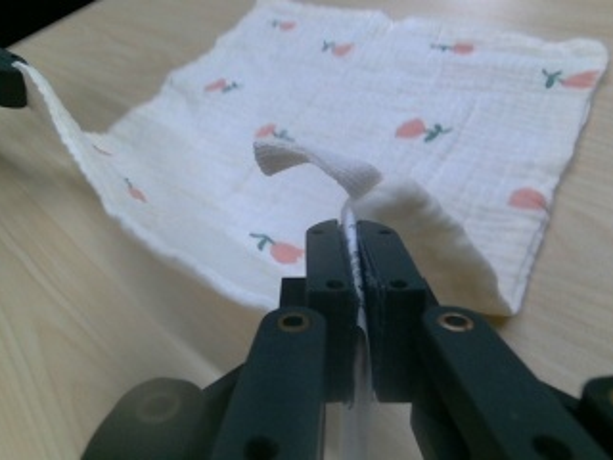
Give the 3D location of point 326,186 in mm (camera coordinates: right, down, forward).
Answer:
(11, -22, 216)

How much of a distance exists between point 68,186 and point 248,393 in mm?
263

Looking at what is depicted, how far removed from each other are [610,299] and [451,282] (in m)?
0.064

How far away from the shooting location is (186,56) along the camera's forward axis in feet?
1.154

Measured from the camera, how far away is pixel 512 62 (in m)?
0.254

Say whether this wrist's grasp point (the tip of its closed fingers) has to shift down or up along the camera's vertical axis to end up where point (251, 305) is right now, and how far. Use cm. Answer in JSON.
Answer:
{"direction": "down", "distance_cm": 2.6}

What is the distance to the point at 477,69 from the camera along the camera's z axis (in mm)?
256

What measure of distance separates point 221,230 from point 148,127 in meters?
0.128

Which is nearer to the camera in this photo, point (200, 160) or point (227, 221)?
point (227, 221)

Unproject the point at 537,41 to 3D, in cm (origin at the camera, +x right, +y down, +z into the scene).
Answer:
(14.8, -12.1, 26.3)

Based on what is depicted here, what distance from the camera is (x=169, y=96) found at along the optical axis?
31.3 cm

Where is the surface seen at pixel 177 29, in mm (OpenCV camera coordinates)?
(-122, -189, 393)

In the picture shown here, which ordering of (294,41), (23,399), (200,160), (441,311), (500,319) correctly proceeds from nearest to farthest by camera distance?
(441,311) → (500,319) → (23,399) → (200,160) → (294,41)

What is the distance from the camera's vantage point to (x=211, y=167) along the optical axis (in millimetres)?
247

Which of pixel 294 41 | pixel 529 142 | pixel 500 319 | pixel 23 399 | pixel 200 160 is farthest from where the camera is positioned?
pixel 294 41

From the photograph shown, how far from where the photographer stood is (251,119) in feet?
0.887

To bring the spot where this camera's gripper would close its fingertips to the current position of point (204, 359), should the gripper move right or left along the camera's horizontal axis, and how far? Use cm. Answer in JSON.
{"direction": "left", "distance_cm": 5.2}

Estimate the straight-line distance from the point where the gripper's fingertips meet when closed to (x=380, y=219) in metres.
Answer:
0.017

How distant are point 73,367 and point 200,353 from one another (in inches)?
2.29

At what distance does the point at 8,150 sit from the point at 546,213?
362 mm

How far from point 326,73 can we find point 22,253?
0.219m

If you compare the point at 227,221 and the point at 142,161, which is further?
the point at 142,161

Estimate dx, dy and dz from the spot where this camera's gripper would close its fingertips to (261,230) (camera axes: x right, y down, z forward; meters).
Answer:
(-0.032, -0.006, 0.094)

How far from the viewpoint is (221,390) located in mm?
62

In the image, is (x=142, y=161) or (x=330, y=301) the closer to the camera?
(x=330, y=301)

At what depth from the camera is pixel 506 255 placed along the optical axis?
170 mm

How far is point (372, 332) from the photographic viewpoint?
0.265 ft
